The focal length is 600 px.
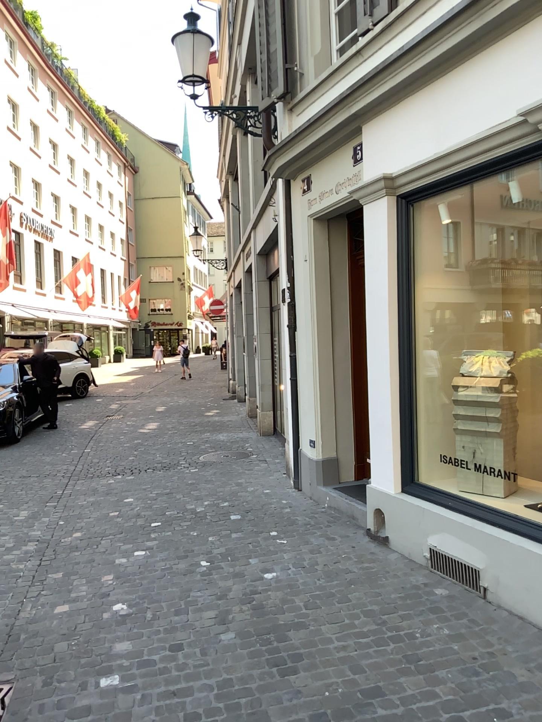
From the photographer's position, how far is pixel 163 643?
324cm

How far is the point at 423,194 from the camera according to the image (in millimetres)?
4367

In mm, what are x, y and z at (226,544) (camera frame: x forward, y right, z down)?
(4703, -362, 1453)

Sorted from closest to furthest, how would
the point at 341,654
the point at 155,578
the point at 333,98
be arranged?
the point at 341,654 → the point at 155,578 → the point at 333,98

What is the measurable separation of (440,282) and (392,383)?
2.70 feet

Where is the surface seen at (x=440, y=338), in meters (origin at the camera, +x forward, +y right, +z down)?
(4.34, 1.22, -0.15)

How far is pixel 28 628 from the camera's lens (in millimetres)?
3488

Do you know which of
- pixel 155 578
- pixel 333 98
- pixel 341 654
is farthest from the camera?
pixel 333 98

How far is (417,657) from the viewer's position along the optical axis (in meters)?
2.95

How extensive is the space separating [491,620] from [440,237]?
2.59m

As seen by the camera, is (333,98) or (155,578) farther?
(333,98)

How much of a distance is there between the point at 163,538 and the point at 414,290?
2.82m

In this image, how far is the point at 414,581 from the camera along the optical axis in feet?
12.5

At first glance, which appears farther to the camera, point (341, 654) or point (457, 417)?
point (457, 417)

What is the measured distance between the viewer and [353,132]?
4.68 meters

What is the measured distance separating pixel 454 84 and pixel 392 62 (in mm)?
511

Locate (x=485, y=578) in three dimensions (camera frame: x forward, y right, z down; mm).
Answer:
(3543, 1258, 1294)

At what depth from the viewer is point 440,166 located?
3799 mm

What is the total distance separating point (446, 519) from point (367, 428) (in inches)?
45.3

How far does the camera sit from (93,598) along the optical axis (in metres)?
3.86

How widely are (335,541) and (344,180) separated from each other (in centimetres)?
287

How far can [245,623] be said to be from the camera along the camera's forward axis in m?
3.39
